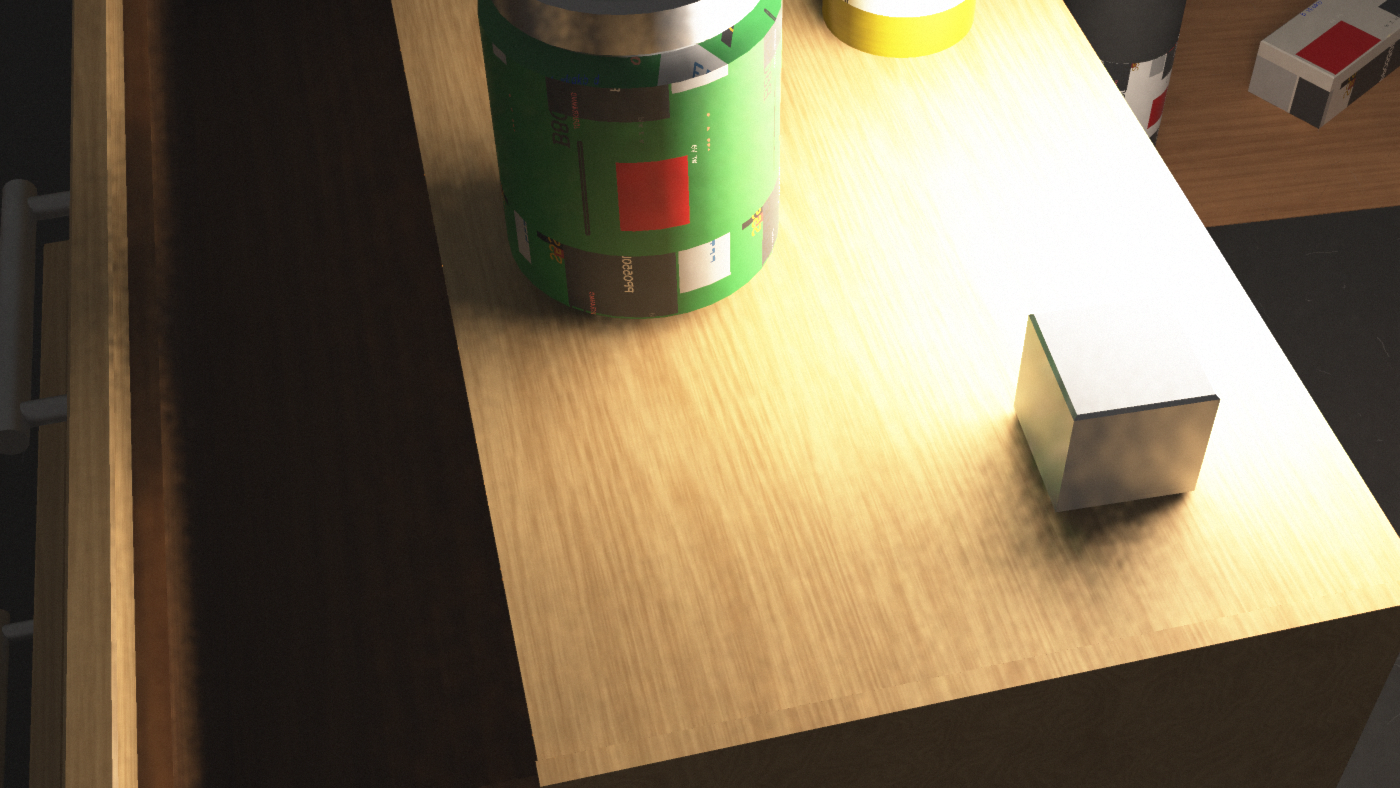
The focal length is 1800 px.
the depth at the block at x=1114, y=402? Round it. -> about 16 inches
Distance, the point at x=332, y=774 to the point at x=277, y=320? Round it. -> about 7 inches
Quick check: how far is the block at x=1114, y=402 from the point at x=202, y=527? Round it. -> about 11 inches
